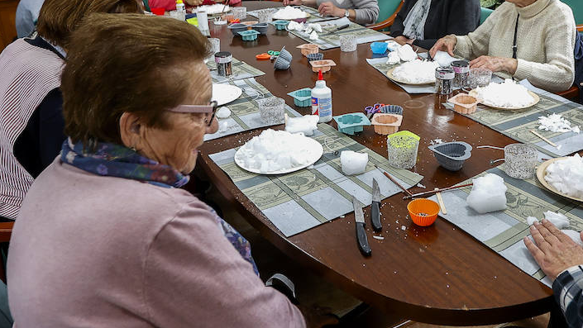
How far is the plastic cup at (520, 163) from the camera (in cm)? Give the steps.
Opposite edges: (504, 159), (538, 159)
True size parallel to the image plane ≈ 9.0 cm
Apparent size = 538 - 504 = 34 px
Focal length ≈ 510 px
Depth = focal length × true size / apparent size = 510 × 9.0 / 34 = 135.0 cm
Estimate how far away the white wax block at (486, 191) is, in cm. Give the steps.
Opposite edges: (466, 199), (506, 199)
True size parallel to the image plane ≈ 9.2 cm
Apparent size = 506 - 466 = 40 px
Depth = focal length × true size / apparent size = 510 × 9.2 / 40 = 117.3 cm
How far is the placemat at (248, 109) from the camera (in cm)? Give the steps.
Opposite edges: (207, 134), (300, 114)
True size parallel to the image plane ≈ 32.3 cm
Apparent size = √((300 - 207)² + (134 - 114)²) = 95 px
Depth = focal length × true size / apparent size = 510 × 32.3 / 95 = 173.4 cm
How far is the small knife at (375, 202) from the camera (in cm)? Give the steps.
Opposite edges: (375, 179), (376, 232)
True size parallel to the image plane ≈ 11.9 cm
Apparent size = √((376 - 375)² + (232 - 179)²) = 53 px
Depth = focal length × true size / apparent size = 510 × 11.9 / 53 = 114.5 cm
